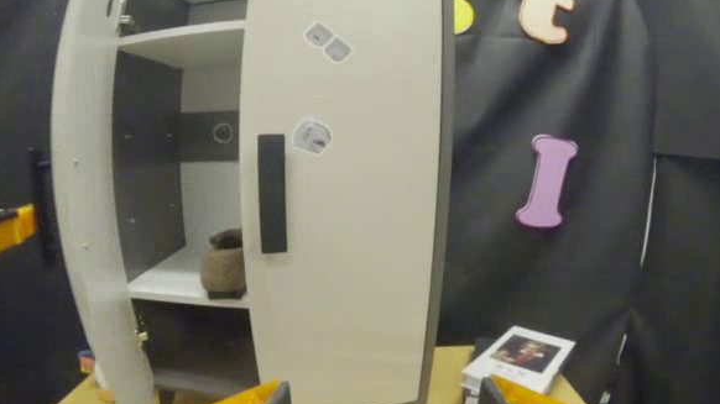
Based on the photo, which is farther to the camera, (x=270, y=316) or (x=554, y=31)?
(x=554, y=31)

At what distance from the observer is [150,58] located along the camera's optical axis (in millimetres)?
612

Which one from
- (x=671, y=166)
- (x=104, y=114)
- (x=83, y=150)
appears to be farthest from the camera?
(x=671, y=166)

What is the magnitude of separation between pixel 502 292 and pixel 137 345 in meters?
1.011

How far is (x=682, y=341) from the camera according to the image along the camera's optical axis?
822 millimetres

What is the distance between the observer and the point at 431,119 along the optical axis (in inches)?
19.91

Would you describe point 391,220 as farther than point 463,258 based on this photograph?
No

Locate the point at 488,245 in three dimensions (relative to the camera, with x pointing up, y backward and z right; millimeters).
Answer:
(-142, -1126, 380)

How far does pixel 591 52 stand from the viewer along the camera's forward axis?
101.3 cm

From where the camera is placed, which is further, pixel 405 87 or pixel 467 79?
pixel 467 79

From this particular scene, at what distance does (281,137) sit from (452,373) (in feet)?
2.397

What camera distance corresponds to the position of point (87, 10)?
1.193 ft

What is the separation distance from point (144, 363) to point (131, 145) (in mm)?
426

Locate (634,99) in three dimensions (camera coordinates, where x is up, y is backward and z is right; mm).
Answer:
(394, -1009, 865)

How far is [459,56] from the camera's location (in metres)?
1.065

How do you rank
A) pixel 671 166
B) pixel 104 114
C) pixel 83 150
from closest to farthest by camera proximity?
pixel 83 150 < pixel 104 114 < pixel 671 166

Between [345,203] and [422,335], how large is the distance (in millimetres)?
258

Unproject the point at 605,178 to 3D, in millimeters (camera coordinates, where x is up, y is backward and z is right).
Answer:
(97, -1059, 756)

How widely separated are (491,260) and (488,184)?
0.845 feet

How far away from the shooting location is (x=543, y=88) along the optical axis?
1.057 metres

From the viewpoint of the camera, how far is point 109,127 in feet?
1.617

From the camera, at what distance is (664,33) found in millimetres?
885

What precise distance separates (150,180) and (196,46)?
0.954 feet
